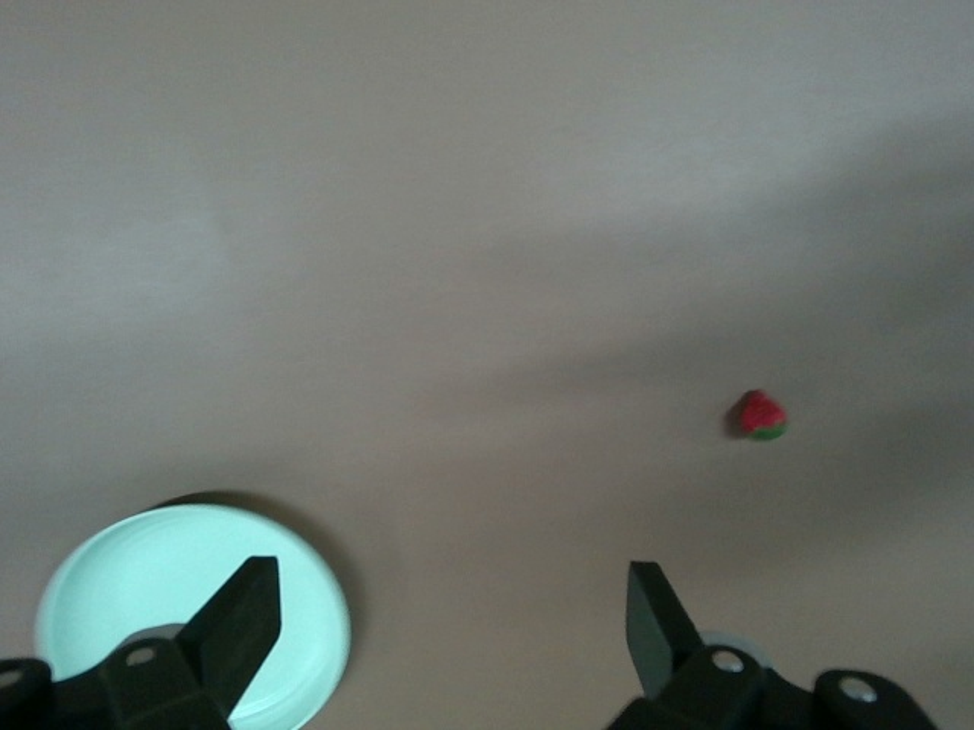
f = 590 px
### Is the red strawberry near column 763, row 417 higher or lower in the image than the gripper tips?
Higher

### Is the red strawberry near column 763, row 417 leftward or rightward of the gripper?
Right

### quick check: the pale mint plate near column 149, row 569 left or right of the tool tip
Left

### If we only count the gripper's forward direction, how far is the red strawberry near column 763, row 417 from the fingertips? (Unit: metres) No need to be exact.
0.27 metres

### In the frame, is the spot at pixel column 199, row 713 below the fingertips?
Yes

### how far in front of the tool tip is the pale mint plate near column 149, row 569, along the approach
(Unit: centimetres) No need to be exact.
24 centimetres

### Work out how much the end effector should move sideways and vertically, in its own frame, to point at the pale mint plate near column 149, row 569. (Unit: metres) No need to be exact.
0.23 metres to the left / 0.10 metres down

